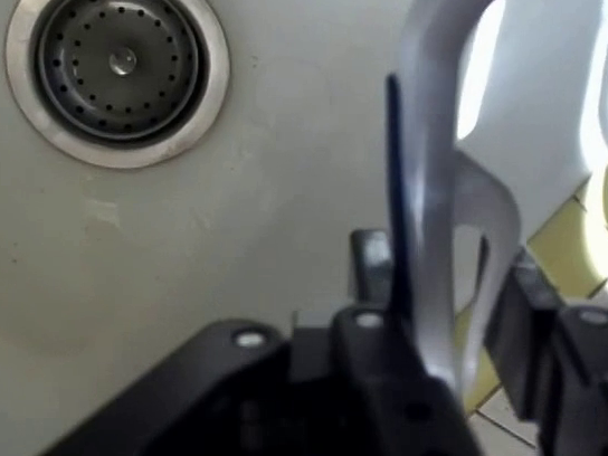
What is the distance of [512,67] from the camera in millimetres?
319

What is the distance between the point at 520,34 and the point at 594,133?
0.066 meters

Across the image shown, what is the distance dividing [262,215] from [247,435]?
321 mm

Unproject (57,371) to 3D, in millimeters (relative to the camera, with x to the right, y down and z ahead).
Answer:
(-139, 81, 462)

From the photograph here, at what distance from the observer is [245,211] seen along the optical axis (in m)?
0.437

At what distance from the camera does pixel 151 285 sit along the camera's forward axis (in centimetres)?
45.0

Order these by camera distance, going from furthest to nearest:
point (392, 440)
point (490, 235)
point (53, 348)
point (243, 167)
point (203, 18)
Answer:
point (53, 348)
point (243, 167)
point (203, 18)
point (490, 235)
point (392, 440)

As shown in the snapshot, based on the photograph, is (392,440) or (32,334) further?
(32,334)

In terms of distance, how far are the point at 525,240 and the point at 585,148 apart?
0.037 metres

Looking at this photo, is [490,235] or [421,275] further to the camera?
[490,235]

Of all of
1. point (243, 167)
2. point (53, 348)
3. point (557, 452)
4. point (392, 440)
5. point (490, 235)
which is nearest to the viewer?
point (392, 440)

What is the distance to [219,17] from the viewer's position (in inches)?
15.64

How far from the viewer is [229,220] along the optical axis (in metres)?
0.438

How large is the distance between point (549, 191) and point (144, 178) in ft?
0.733

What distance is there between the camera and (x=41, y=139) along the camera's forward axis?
41.9 cm

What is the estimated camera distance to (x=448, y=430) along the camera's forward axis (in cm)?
9.6

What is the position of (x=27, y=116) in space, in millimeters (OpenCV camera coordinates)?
(-141, -57, 413)

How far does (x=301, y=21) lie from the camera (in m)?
0.397

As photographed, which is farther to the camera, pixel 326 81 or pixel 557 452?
pixel 326 81

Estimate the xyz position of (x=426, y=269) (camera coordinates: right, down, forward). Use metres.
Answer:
(0.021, 0.007, 0.141)

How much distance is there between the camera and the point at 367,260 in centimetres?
15.3

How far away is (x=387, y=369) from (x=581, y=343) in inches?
1.24

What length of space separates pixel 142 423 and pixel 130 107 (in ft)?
1.111
